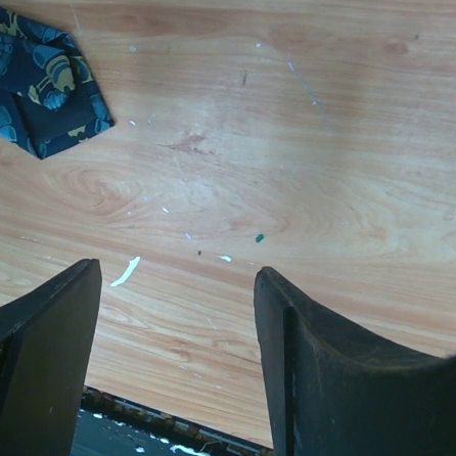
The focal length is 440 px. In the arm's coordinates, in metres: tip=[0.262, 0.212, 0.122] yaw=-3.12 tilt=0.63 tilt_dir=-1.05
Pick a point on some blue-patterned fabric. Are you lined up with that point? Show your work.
Blue-patterned fabric: at (13, 84)
Where the gripper would land if lowered vertically: (247, 189)
Error right in the picture ≈ -0.141 m
Error up in the picture ≈ 0.057 m
Picture right, in the arm's axes = (cos(yaw), sin(yaw)) = (cos(-3.12), sin(-3.12)) = (-1.000, -0.022)
Picture up, in the arm's axes = (-sin(yaw), cos(yaw)) = (0.022, -1.000)
Move = error right × picture right + error up × picture up = -0.141 × (-1.000, -0.022) + 0.057 × (0.022, -1.000) = (0.142, -0.054) m
Target = tip + move = (0.262, 0.212) + (0.142, -0.054) = (0.404, 0.158) m
Distance to move = √(0.142² + (-0.054)²) = 0.152 m
Lined up (within 0.02 m)? 0.152 ≥ 0.02, so no
